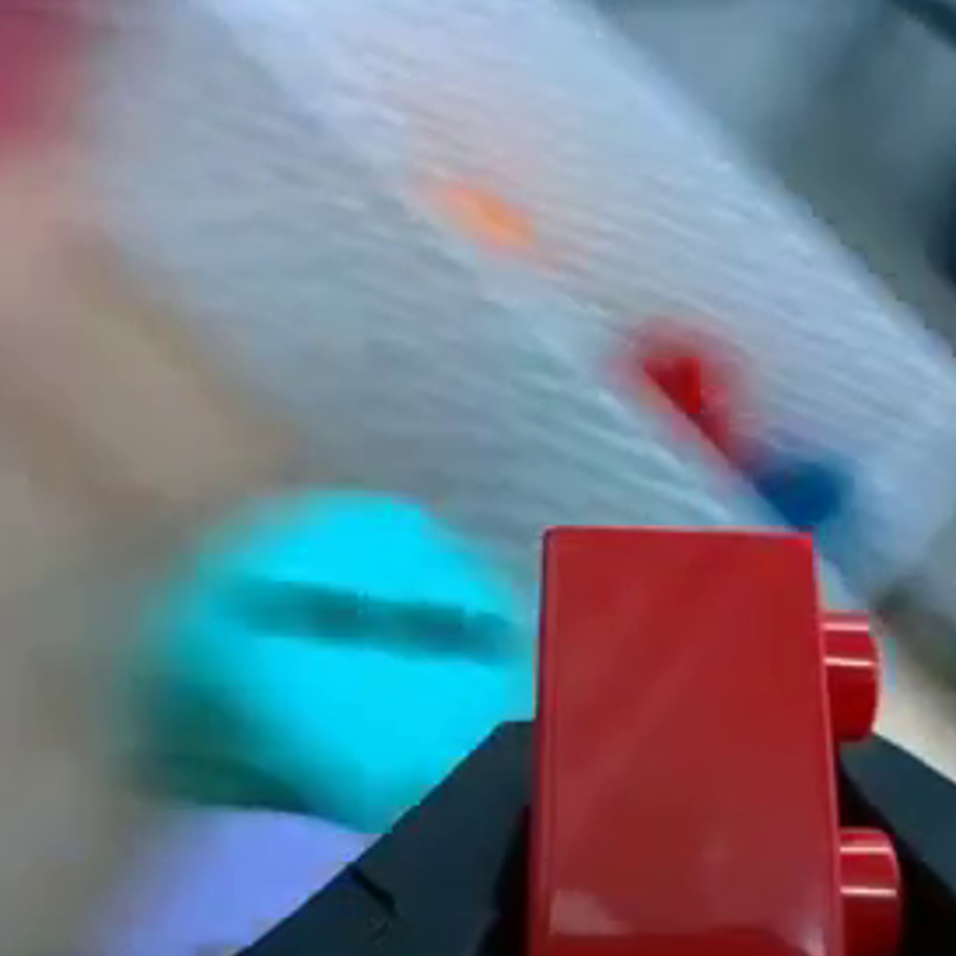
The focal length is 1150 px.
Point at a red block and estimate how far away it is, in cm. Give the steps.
Location: (681, 779)
Opposite edges: (538, 779), (839, 790)
Size in pixels = √((839 − 538)² + (790 − 779)²) = 301 px
Real size ≈ 2.0 cm
Depth = focal length × real size ÷ size in pixels = 1150 × 2.0 ÷ 301 = 7.6 cm
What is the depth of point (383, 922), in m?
0.068
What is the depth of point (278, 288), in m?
0.371
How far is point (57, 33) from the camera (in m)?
0.420
